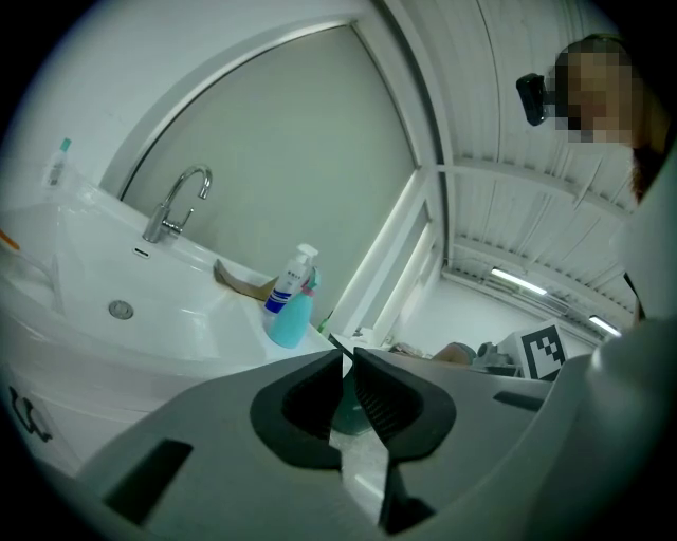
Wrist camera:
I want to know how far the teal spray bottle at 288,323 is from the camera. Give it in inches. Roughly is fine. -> 14 inches
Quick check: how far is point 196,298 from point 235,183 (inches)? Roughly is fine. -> 22 inches
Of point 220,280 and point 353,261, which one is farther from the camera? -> point 353,261
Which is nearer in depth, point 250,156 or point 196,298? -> point 196,298
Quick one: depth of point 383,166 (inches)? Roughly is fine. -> 48 inches
